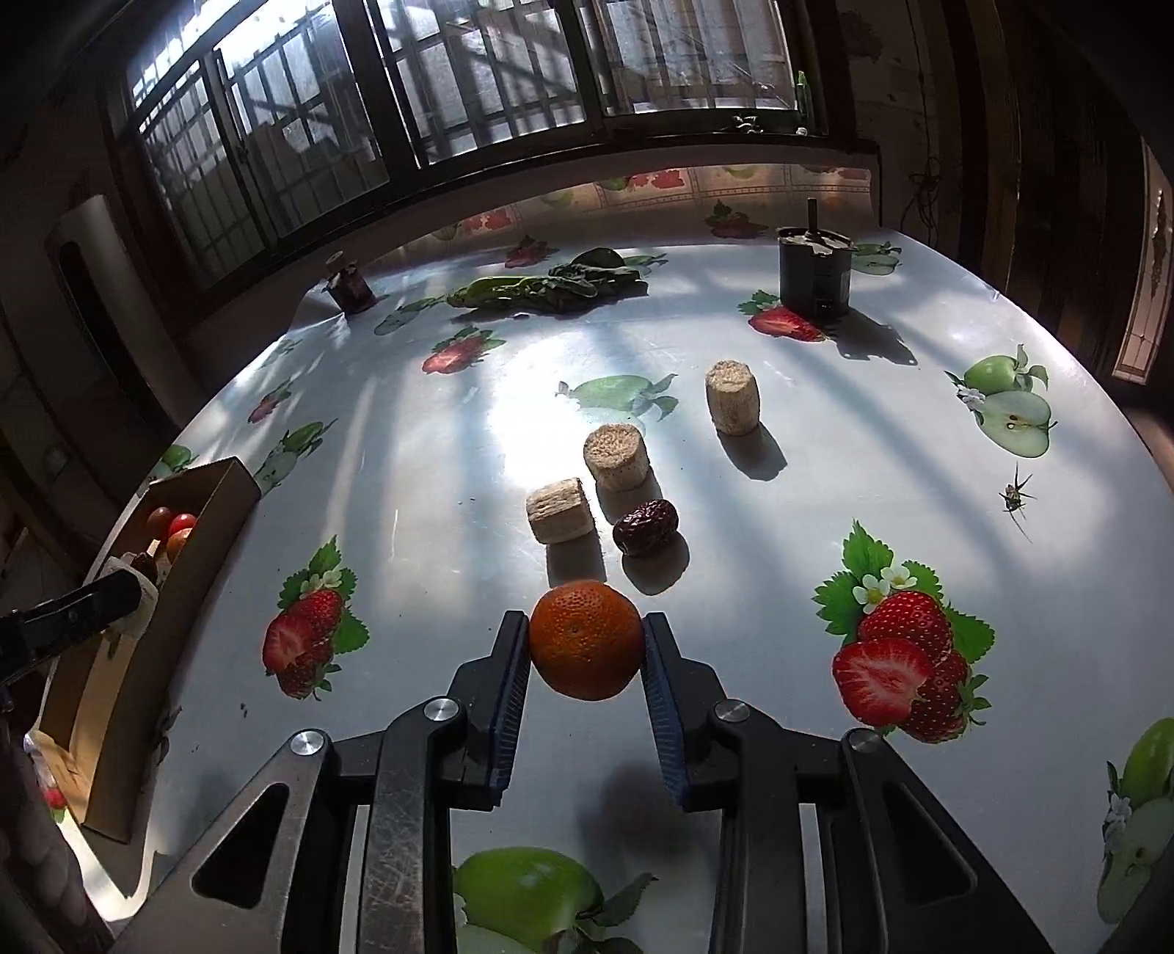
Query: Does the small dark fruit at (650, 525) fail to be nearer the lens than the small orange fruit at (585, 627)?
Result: Yes.
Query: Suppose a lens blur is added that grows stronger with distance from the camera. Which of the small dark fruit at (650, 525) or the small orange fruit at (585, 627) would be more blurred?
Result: The small dark fruit.
